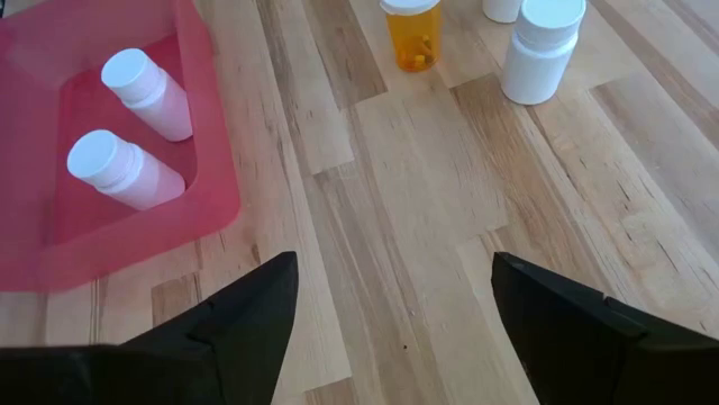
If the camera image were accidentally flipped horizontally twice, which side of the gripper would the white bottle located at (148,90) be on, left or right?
Left
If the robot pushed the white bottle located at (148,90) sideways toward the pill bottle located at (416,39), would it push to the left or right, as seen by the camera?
Right
